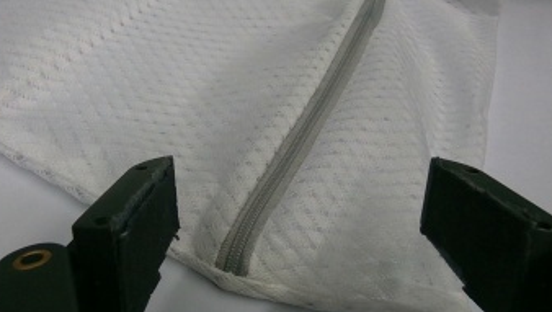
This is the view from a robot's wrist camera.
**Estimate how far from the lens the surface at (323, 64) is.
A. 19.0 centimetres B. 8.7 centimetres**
A.

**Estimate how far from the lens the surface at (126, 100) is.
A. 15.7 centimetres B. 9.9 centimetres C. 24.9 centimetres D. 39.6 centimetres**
A.

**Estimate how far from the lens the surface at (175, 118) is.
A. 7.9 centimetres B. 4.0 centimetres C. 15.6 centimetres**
C.

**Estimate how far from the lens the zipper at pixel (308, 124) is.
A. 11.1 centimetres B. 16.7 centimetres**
B.

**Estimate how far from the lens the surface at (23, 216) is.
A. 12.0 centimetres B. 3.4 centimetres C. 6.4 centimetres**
A.

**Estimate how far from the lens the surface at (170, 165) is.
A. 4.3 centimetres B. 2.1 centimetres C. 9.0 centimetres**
C.

